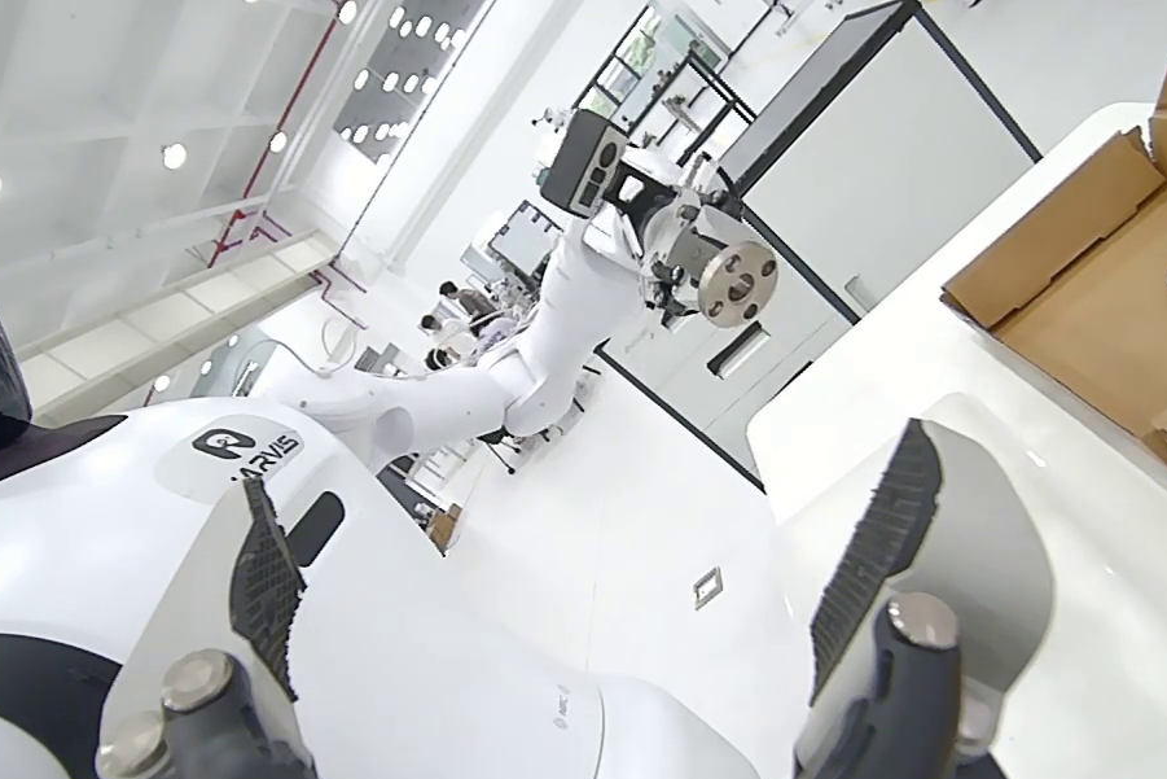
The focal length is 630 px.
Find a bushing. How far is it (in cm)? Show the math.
Pixel: (736, 283)
Edge pixels: (705, 316), (770, 251)
Span in pixels = sqrt((770 - 705)**2 + (316 - 251)**2) = 92 px
Real span ~ 5.6 cm
Depth = focal length * real span / span in pixels = 630 * 5.6 / 92 = 38.3 cm
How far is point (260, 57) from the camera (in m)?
4.708
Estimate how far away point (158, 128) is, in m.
4.402
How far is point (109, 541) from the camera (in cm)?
33.4
